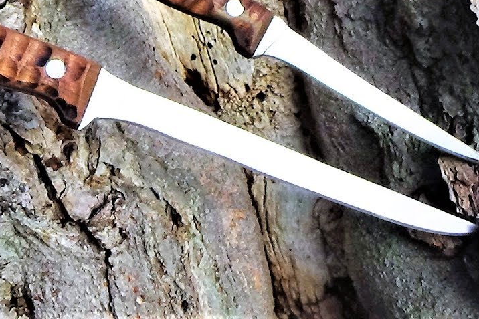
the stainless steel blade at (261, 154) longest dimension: 15.0 cm
